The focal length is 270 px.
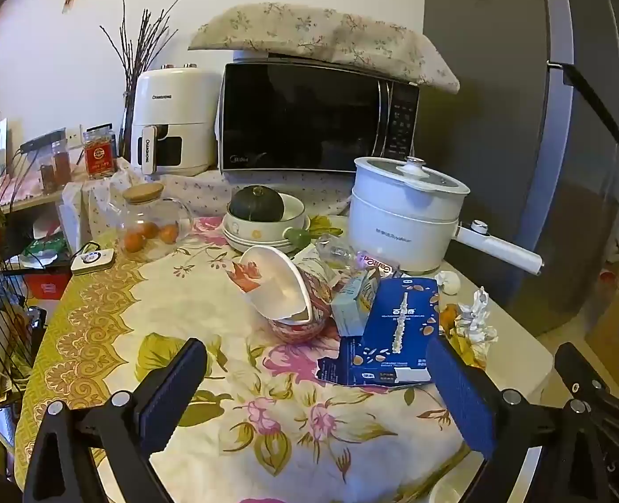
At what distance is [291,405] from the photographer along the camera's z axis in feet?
0.814

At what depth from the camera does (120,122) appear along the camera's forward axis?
2.088 feet

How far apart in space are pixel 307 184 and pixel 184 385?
1.974ft

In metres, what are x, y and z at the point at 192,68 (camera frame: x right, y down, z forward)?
(-0.284, -0.445, 0.505)

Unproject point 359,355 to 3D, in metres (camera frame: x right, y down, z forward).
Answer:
(0.053, 0.110, 0.273)

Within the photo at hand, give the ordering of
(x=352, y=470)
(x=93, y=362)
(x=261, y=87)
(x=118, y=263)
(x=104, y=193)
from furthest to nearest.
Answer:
(x=104, y=193)
(x=261, y=87)
(x=118, y=263)
(x=93, y=362)
(x=352, y=470)

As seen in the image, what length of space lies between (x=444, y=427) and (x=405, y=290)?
0.629 ft

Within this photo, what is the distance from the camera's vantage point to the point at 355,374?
0.262 meters

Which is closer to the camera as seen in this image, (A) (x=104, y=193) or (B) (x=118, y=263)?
(B) (x=118, y=263)

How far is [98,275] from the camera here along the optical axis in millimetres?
386

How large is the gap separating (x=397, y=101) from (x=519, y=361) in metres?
0.575

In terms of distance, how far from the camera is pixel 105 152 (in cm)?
55.6

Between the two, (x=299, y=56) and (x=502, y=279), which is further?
(x=502, y=279)

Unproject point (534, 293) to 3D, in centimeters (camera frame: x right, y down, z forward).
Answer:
(57.5, 9.9, 51.3)

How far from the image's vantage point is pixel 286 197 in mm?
550

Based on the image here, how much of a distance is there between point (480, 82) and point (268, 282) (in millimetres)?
703

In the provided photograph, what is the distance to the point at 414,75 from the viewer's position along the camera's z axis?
0.485 meters

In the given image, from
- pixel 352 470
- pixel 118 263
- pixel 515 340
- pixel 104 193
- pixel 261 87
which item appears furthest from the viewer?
pixel 104 193

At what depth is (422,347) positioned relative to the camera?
25.2cm

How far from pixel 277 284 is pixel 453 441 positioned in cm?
26.1

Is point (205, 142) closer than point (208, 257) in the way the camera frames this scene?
No

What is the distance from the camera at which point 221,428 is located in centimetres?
21.3

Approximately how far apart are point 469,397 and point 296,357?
25.9 cm
